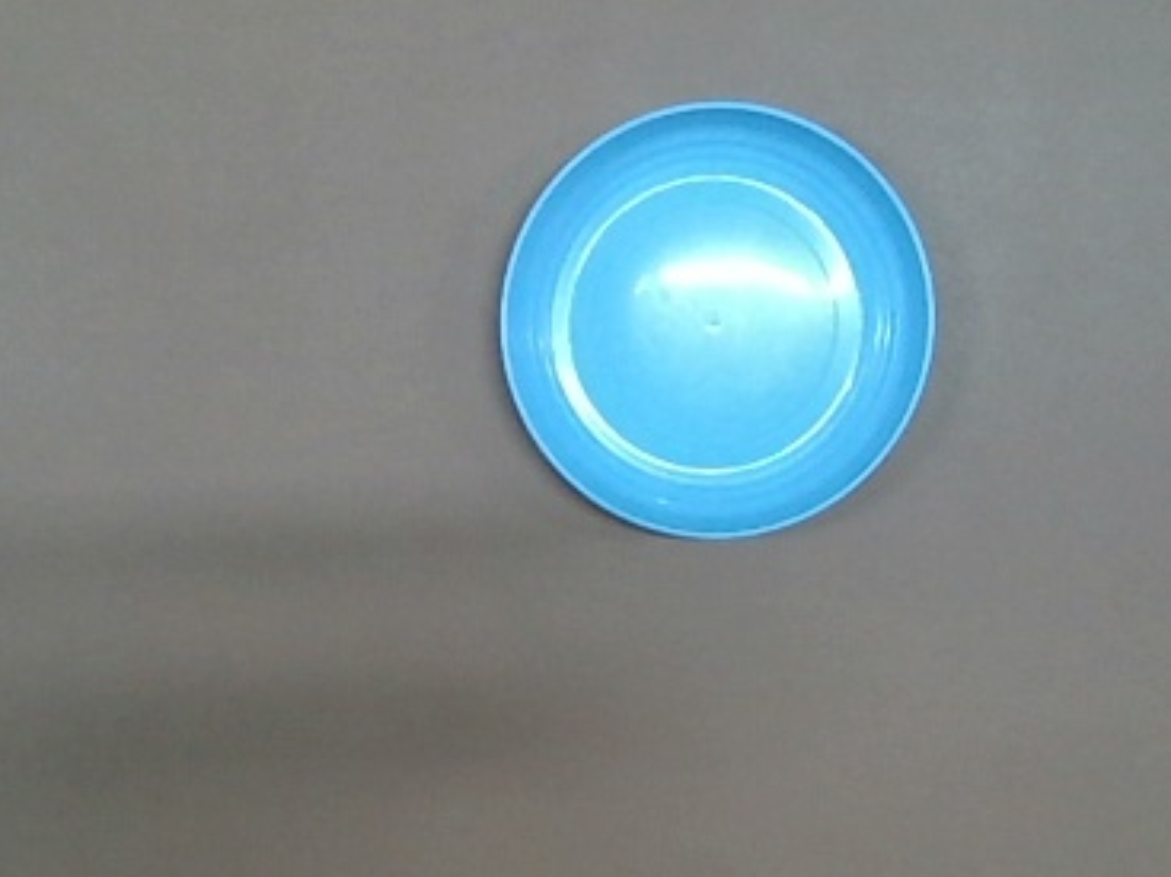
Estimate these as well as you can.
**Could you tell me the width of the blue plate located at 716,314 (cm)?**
The width across the blue plate located at 716,314 works out to 19.5 cm.

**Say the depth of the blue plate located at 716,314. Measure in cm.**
The blue plate located at 716,314 has a depth from the camera of 57.7 cm.

